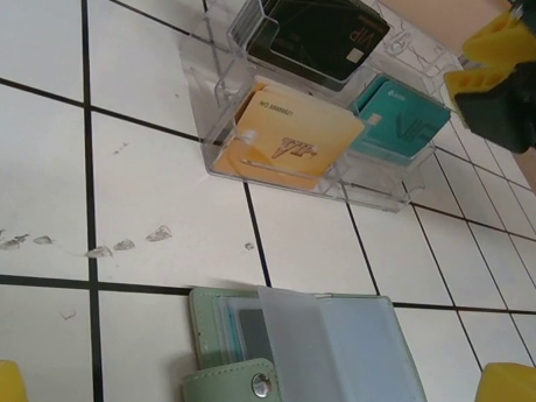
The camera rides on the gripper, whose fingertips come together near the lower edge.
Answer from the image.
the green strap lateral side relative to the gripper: Left.
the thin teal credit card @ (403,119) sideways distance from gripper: 4 inches to the right.
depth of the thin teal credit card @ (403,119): 13 inches.
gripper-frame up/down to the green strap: 3 inches down.
